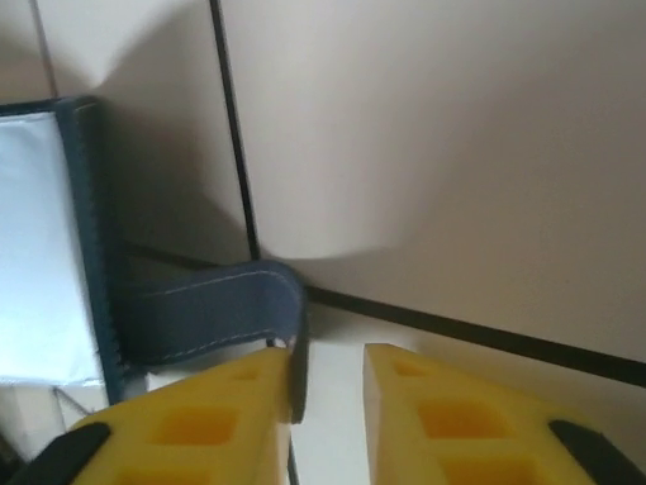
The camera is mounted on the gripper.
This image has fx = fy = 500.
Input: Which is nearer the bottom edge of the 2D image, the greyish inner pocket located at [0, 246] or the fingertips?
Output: The fingertips.
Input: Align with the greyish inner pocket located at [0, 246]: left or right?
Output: Left.
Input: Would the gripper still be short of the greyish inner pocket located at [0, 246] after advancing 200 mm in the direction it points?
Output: No.
